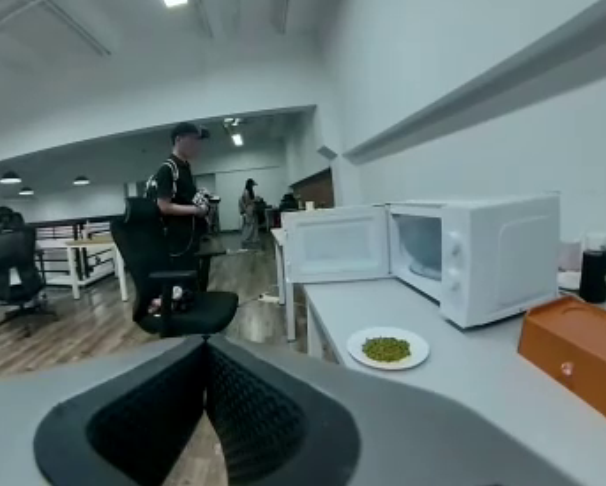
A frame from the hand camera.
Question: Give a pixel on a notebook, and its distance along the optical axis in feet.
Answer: not in frame

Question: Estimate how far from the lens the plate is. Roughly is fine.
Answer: about 2 ft

